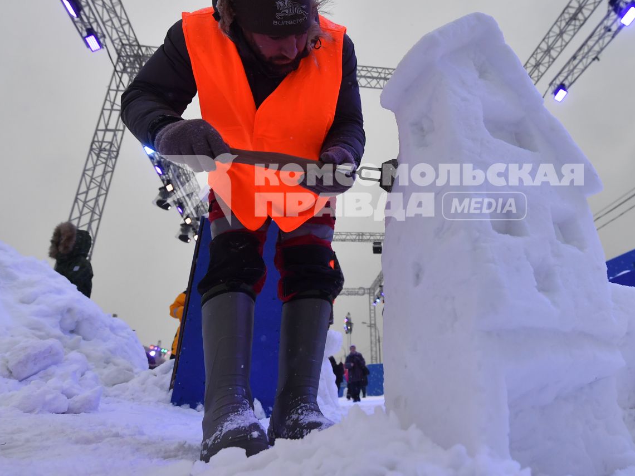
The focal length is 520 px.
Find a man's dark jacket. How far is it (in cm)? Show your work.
Position in the image: (179, 88)
Edges: (133, 82), (360, 101)
Size in the image = sqrt((360 - 133)^2 + (101 - 82)^2) = 228 px
Actual size ≈ 68.8 cm
Depth = focal length * actual size / size in the image = 520 * 68.8 / 228 = 156.9 cm
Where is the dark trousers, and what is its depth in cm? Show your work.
Position in the image: (289, 256)
Edges: (210, 251), (339, 263)
Size in the image = sqrt((339 - 210)^2 + (263 - 251)^2) = 130 px
Actual size ≈ 37.3 cm
Depth = focal length * actual size / size in the image = 520 * 37.3 / 130 = 149.2 cm
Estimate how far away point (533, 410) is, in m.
1.089
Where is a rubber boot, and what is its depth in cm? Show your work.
Position in the image: (229, 375)
Edges: (226, 292), (231, 446)
Size in the image = sqrt((231 - 226)^2 + (446 - 292)^2) = 154 px
Actual size ≈ 38.5 cm
Depth = focal length * actual size / size in the image = 520 * 38.5 / 154 = 130.0 cm
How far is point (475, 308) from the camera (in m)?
1.001
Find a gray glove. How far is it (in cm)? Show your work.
Position in the image: (191, 143)
Edges: (155, 136), (228, 151)
Size in the image = sqrt((228 - 155)^2 + (151 - 136)^2) = 75 px
Actual size ≈ 18.9 cm
Depth = focal length * actual size / size in the image = 520 * 18.9 / 75 = 131.0 cm
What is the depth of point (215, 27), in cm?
154.4
